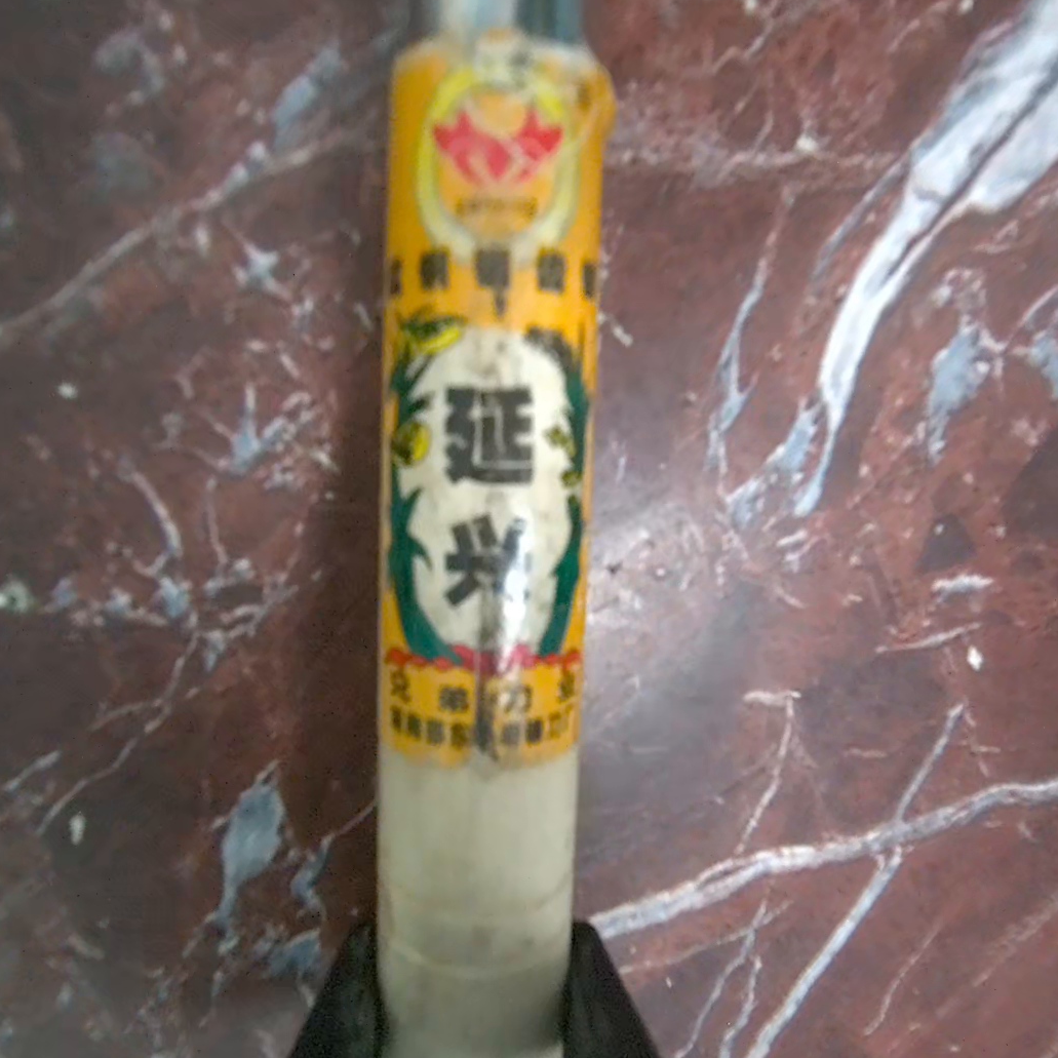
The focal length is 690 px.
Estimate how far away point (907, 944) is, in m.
0.12
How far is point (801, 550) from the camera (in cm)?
9.8
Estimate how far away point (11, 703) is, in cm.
8.2
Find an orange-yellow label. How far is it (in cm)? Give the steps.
Pixel: (455, 524)
Opposite edges: (384, 393), (592, 404)
Span in the image = sqrt((592 - 384)**2 + (404 - 393)**2) = 208 px
Actual span ~ 2.1 cm
Depth = focal length * actual span / span in the image = 690 * 2.1 / 208 = 7.0 cm
